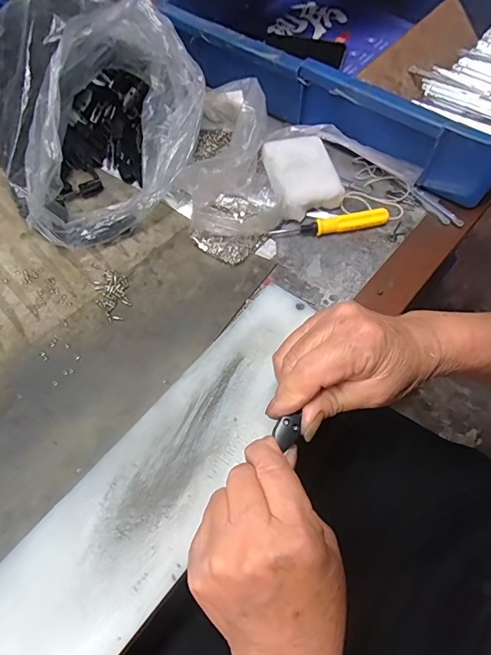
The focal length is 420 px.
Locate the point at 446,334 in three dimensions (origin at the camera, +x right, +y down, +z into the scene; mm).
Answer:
(125, 6, 269)

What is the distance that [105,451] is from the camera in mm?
296

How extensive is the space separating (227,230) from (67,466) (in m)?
0.238

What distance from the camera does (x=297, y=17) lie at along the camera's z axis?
591 mm

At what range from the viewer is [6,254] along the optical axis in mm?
389

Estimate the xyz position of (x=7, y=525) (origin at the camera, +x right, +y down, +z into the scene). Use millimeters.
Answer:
(-165, 137, 271)

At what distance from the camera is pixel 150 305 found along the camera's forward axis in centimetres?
36.4

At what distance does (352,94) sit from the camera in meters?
0.397

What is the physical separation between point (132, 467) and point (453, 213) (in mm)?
365

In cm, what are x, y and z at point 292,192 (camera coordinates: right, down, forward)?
(4.3, -12.5, 40.1)

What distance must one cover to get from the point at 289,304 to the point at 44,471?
0.232 m

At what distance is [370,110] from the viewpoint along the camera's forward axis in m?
0.397

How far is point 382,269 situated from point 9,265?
1.135 feet

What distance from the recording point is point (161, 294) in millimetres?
371

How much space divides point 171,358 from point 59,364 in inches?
3.64

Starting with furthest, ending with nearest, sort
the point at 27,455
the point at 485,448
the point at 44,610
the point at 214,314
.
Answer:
the point at 485,448, the point at 214,314, the point at 27,455, the point at 44,610

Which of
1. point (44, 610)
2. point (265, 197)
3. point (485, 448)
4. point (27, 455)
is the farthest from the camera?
point (485, 448)

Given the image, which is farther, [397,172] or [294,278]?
[397,172]

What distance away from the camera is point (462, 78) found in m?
0.445

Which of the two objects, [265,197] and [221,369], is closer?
[221,369]

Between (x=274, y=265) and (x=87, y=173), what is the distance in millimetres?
227

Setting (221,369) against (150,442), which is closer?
(150,442)

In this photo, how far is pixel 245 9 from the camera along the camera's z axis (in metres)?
0.569
